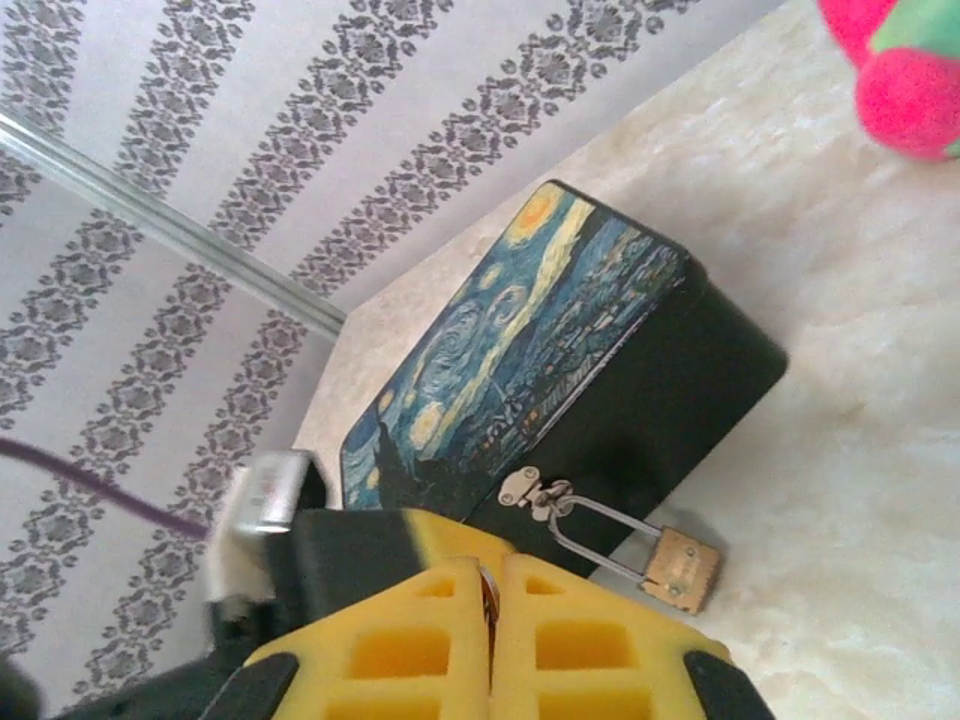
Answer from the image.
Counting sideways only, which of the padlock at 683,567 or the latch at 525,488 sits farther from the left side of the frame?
the padlock
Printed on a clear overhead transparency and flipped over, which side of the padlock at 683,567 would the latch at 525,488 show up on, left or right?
right
